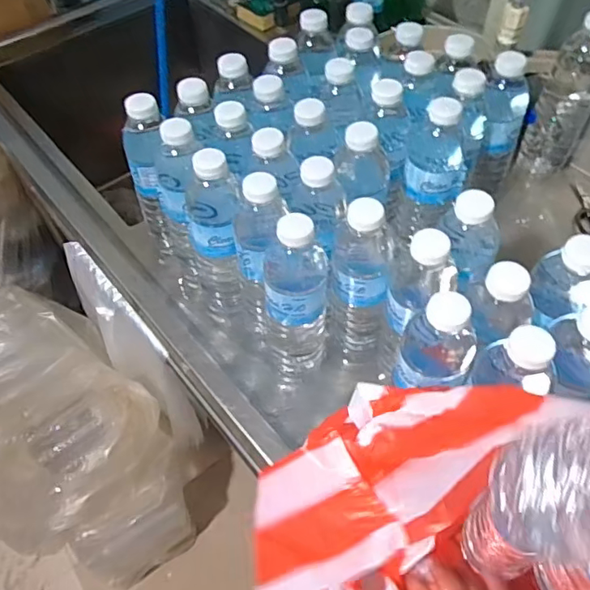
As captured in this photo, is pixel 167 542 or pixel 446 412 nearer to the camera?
pixel 446 412

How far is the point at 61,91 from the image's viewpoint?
42.37 inches

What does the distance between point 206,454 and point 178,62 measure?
2.955 ft

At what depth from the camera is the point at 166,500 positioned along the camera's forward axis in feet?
3.54

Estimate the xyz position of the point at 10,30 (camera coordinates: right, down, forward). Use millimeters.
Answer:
(-585, -543, 1112)

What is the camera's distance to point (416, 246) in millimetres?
442

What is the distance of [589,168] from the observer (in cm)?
74.9

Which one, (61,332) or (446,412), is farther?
(61,332)

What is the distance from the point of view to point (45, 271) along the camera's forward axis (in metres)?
1.37

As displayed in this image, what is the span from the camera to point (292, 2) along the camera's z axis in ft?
3.29

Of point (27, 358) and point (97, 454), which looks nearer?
point (97, 454)

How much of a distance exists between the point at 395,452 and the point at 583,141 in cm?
62.4

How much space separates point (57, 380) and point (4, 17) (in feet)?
2.51

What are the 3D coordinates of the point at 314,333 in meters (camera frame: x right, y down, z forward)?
(0.022, 0.044, 0.614)

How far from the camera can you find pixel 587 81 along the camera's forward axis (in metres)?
0.66

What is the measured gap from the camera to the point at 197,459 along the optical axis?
127.0 centimetres

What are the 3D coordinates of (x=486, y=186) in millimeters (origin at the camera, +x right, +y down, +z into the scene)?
(255, -144, 721)

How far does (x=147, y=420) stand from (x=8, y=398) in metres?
0.32

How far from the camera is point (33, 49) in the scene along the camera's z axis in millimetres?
1019

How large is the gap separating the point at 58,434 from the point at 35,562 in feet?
1.07

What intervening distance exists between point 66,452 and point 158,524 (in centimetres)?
34.1

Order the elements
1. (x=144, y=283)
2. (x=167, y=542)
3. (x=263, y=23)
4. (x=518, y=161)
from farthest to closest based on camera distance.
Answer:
1. (x=167, y=542)
2. (x=263, y=23)
3. (x=518, y=161)
4. (x=144, y=283)

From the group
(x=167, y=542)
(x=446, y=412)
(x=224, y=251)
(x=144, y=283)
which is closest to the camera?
(x=446, y=412)
